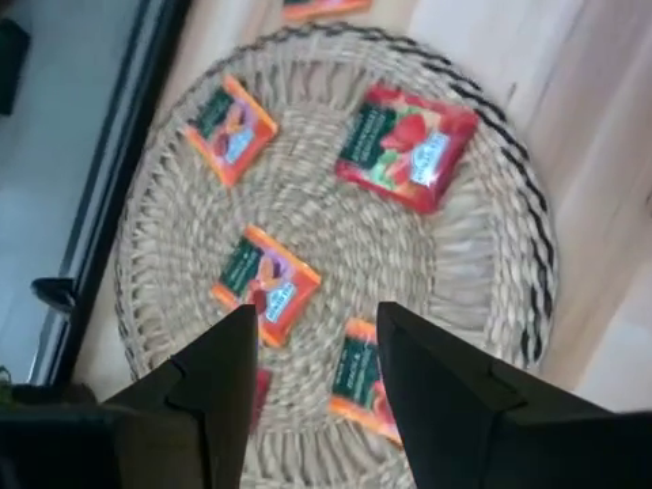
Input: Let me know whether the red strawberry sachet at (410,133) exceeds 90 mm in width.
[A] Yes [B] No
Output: B
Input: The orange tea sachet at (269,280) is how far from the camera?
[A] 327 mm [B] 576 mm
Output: A
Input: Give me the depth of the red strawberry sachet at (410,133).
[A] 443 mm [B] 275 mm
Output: B
